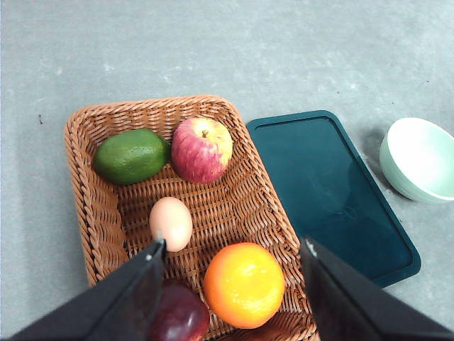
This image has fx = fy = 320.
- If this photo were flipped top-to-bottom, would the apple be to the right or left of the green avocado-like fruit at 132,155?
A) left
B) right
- B
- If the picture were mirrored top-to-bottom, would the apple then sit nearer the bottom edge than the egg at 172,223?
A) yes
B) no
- A
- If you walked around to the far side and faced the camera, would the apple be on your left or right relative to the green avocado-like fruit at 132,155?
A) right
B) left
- B
